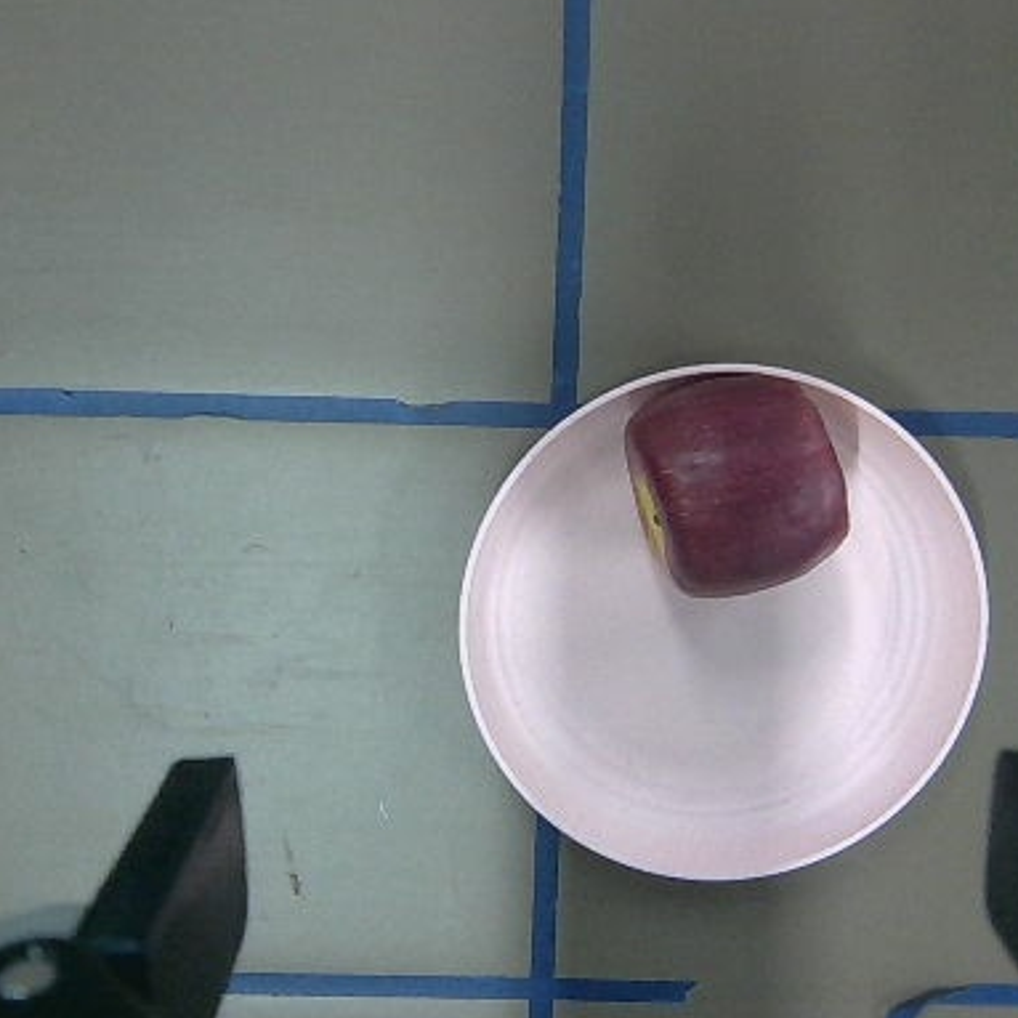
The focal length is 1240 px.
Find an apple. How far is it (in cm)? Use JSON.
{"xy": [734, 469], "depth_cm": 40.8}
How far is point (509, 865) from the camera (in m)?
0.51
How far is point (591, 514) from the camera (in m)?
0.48
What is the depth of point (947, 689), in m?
0.48
